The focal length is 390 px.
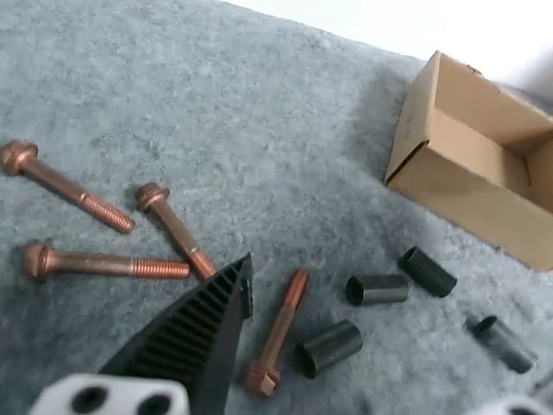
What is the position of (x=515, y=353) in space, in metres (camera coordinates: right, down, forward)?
(0.148, 0.090, 0.242)

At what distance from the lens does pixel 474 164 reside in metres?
0.366

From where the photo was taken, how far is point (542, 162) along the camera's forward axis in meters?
0.379

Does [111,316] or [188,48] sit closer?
[111,316]

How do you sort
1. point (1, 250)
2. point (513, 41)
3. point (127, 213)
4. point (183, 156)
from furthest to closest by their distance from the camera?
point (513, 41) > point (183, 156) > point (127, 213) > point (1, 250)

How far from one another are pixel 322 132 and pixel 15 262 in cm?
22.7

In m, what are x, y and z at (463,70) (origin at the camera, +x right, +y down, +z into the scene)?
(0.173, -0.126, 0.362)

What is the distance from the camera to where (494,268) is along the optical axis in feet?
0.975

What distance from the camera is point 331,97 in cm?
35.2

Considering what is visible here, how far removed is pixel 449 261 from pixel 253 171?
15.7cm

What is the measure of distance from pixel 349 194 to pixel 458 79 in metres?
0.182

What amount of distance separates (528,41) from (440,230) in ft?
1.047

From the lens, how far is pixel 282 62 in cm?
35.4

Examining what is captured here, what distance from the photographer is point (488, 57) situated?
47.5 centimetres

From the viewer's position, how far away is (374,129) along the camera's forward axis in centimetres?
34.8

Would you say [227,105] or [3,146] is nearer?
[3,146]

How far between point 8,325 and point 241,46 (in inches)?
10.88

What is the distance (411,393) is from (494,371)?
68mm

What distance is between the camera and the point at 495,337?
24.5 cm

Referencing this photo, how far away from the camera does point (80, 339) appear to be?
0.173 metres

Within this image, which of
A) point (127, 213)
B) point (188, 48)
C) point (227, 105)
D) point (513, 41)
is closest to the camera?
point (127, 213)

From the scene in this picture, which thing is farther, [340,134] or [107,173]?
[340,134]

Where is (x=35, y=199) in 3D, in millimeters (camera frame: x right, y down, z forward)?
(-125, -4, 203)
